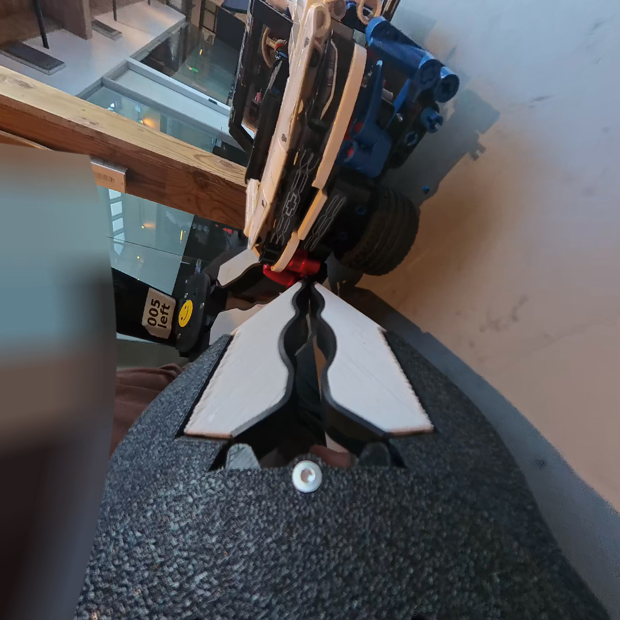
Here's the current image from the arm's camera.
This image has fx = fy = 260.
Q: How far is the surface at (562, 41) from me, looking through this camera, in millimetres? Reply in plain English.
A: Measured from the camera, the surface at (562, 41) is 83 millimetres away.
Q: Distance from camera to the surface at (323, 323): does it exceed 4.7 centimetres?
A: Yes.
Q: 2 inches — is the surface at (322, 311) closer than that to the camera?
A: No.
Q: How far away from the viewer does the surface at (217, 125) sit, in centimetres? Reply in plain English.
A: Measured from the camera, the surface at (217, 125) is 413.5 centimetres away.
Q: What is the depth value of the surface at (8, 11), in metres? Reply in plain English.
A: The distance between the lens and the surface at (8, 11) is 3.047 metres.
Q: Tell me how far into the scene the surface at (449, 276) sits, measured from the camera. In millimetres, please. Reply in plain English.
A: The surface at (449, 276) has a depth from the camera of 103 millimetres.
